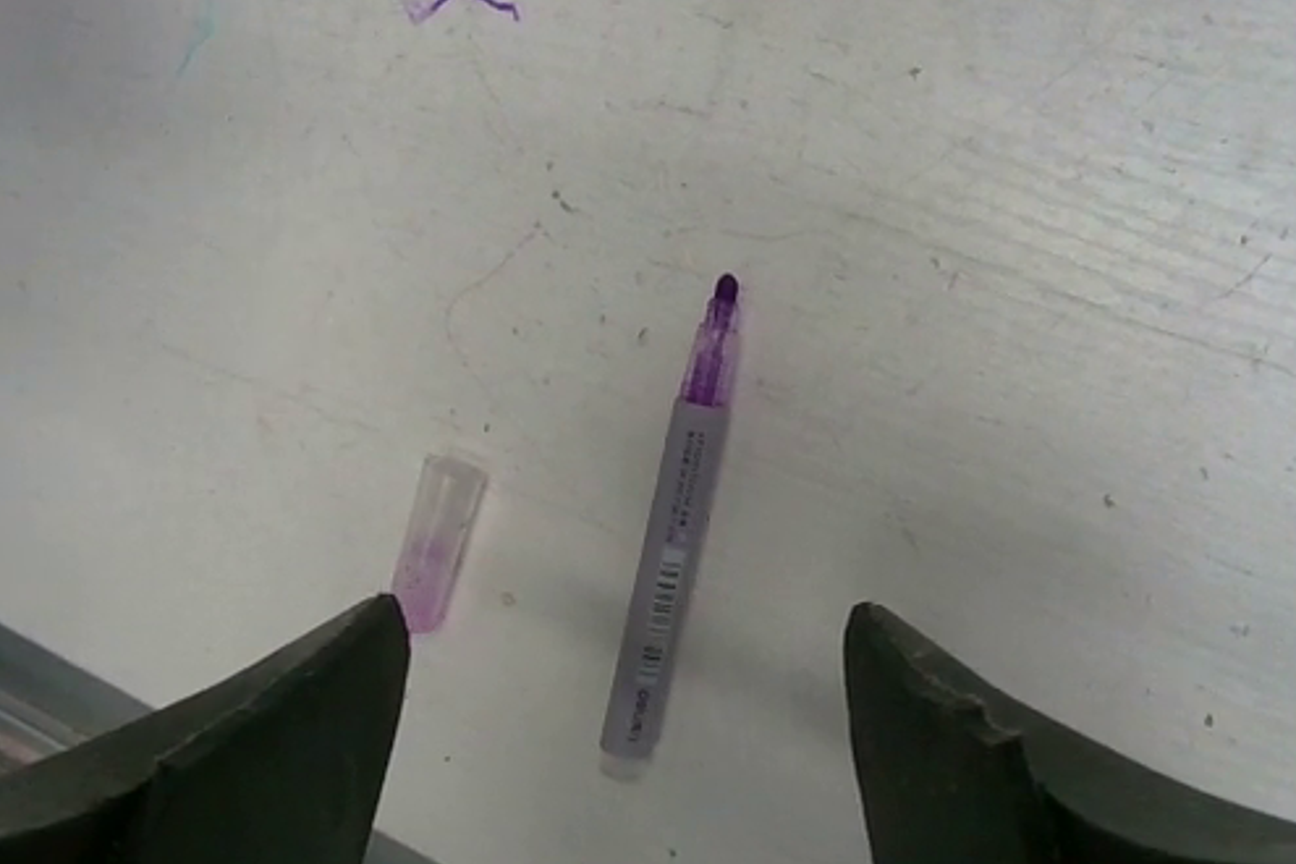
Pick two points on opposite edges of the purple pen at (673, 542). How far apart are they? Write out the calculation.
Real size ≈ 10.9 cm
Endpoints: (622, 775), (732, 276)
Apparent size = √((732 − 622)² + (775 − 276)²) = 511 px
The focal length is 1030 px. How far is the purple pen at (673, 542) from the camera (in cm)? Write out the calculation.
Distance = focal length × real size / apparent size = 1030 × 10.9 / 511 = 22.0 cm
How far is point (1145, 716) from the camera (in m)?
0.188
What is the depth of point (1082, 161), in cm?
18.1
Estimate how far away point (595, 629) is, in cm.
22.4
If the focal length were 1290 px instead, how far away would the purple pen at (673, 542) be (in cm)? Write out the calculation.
Distance = focal length × real size / apparent size = 1290 × 10.9 / 511 = 27.5 cm
